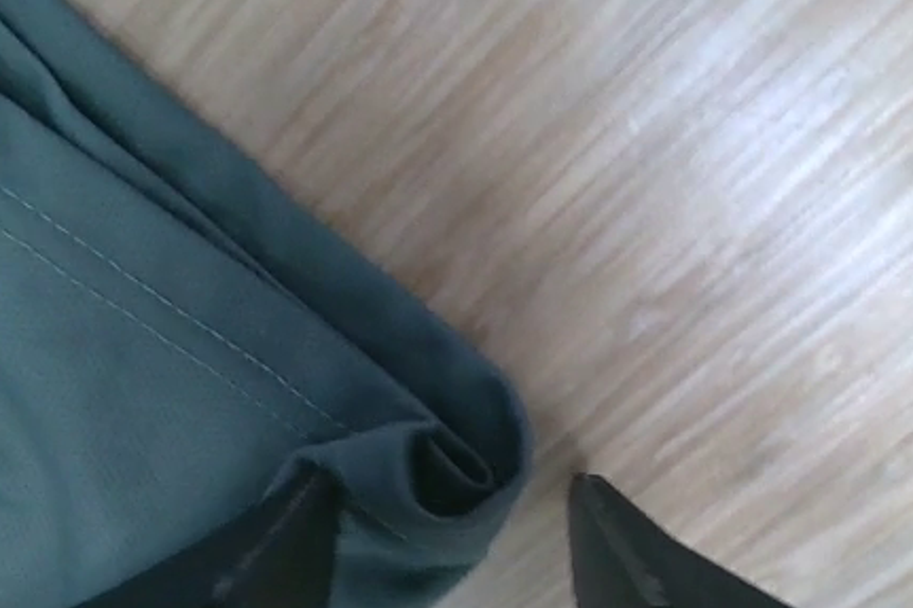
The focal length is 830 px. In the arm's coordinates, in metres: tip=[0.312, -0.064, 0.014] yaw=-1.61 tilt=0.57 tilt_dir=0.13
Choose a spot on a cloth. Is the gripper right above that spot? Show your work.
Cloth: pixel (70, 333)
Spot straight below the gripper: (447, 497)
Offset right in the picture ≈ -0.067 m
Offset up in the picture ≈ 0.027 m
Picture right, in the arm's axes = (cos(yaw), sin(yaw)) = (cos(-1.61), sin(-1.61)) = (-0.039, -0.999)
Picture up, in the arm's axes = (-sin(yaw), cos(yaw)) = (0.999, -0.039)
Move = offset right × picture right + offset up × picture up = -0.067 × (-0.039, -0.999) + 0.027 × (0.999, -0.039) = (0.030, 0.066) m
Goal = tip + move = (0.312, -0.064) + (0.030, 0.066) = (0.342, 0.002) m
Length of the move = √(0.030² + 0.066²) = 0.072 m
Lined up (within 0.02 m)? 0.072 ≥ 0.02, so no
